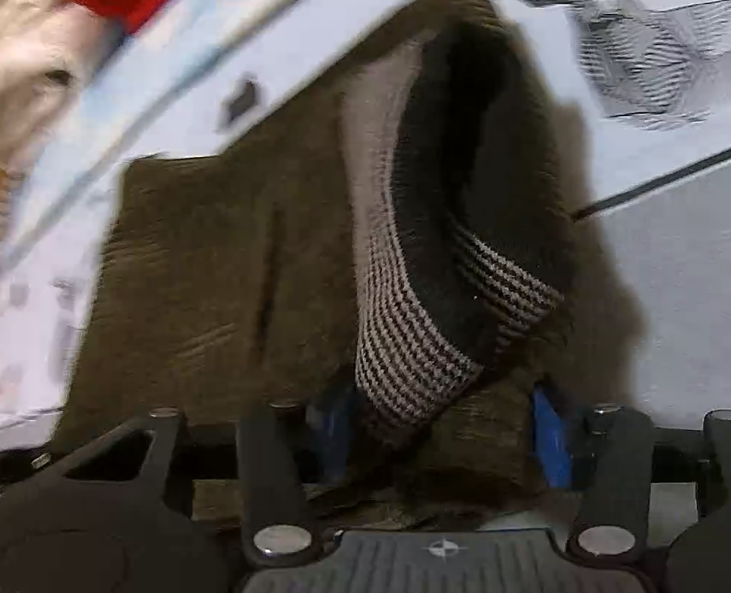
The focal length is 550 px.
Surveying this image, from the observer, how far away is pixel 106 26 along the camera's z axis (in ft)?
2.585

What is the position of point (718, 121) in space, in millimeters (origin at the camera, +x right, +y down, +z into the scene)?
(142, -70, 181)

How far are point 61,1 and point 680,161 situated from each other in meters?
0.978

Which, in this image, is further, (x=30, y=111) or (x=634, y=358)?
(x=30, y=111)

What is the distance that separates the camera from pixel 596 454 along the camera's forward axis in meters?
0.081

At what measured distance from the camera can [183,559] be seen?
56 millimetres

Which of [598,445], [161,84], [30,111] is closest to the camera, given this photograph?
[598,445]

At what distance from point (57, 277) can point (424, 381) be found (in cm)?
65.8

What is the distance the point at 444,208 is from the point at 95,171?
664 millimetres

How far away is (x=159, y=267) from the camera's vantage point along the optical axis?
0.915 ft

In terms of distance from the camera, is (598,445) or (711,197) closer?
(598,445)

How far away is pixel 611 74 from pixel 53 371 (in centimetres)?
61.0

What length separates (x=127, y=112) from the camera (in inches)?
25.18

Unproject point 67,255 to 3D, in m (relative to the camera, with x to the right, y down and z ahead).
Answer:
(-0.386, -0.044, 0.629)

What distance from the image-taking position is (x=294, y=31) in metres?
0.433

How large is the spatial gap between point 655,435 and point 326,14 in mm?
422

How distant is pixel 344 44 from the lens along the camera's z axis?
374 millimetres

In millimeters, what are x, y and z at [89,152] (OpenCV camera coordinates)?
(-399, -193, 691)

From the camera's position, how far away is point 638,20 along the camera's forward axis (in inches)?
8.60

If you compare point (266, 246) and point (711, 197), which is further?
point (266, 246)

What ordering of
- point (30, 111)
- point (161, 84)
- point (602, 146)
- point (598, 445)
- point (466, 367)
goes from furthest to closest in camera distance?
point (30, 111) > point (161, 84) > point (602, 146) > point (466, 367) > point (598, 445)

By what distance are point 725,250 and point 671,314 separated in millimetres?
31

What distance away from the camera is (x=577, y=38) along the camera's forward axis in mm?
240
